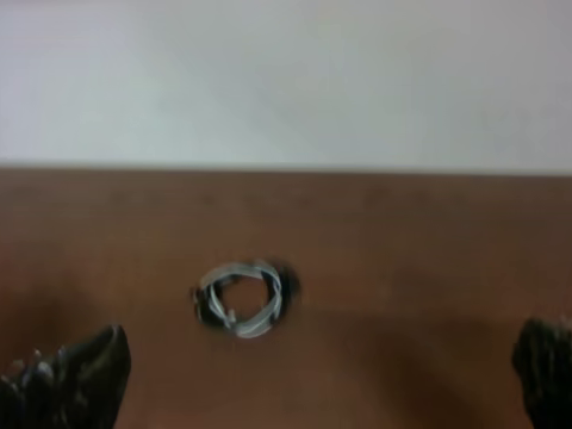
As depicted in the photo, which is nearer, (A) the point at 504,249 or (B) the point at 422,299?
(B) the point at 422,299

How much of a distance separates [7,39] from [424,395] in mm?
945

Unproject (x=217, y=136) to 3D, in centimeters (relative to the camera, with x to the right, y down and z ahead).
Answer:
(-14.2, -16.5, 82.7)

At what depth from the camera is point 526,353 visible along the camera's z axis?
3.42 inches

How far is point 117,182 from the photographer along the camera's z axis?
84.5 centimetres

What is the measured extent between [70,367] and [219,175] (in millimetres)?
760

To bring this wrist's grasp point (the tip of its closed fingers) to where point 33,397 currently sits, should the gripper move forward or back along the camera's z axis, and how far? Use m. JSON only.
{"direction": "back", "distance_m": 0.028}

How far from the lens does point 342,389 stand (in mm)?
468

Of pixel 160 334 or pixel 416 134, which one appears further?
pixel 416 134

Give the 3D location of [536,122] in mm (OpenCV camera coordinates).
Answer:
(465, -171, 678)

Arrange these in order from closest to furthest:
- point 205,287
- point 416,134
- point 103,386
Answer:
point 103,386 < point 205,287 < point 416,134

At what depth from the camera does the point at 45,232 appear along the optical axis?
752 mm

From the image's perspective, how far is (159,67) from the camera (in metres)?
0.750

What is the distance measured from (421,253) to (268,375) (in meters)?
0.299

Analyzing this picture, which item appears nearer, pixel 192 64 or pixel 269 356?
pixel 269 356

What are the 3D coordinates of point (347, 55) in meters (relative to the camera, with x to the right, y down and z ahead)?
(0.109, -0.278, 0.668)

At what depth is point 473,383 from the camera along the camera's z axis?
0.448 metres

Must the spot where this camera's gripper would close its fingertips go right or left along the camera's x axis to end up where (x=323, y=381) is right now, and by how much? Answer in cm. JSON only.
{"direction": "right", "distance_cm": 4.1}

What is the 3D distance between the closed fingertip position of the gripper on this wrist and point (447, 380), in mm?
441

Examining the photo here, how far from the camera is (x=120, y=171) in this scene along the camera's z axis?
87.8cm

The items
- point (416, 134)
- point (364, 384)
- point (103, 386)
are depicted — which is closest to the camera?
point (103, 386)

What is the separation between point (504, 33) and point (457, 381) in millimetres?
536

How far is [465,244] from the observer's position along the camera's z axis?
0.605 metres

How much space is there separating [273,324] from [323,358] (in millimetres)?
86

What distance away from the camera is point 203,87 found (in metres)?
0.760

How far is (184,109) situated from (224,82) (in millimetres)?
110

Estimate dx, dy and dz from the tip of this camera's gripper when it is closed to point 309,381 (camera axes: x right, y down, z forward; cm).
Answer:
(2.3, 17.4, 38.5)
